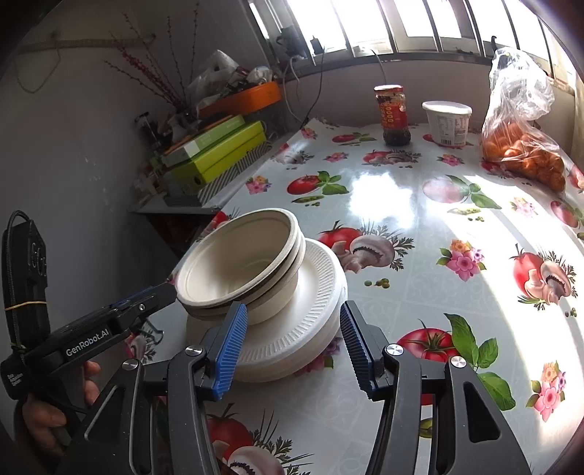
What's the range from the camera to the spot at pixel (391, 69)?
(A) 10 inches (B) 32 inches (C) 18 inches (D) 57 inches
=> C
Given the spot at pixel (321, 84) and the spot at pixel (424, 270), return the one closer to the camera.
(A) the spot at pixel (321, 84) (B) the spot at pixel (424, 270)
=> B
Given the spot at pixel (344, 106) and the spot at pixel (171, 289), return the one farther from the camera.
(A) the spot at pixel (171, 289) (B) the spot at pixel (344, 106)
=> B
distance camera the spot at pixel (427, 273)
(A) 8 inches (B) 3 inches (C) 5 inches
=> A
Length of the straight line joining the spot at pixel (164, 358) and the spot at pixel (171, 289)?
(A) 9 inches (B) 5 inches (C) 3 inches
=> B
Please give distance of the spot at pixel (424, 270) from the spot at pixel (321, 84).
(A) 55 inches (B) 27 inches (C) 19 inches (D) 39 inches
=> B
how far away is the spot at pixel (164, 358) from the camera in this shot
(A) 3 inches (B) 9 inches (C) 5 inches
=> B
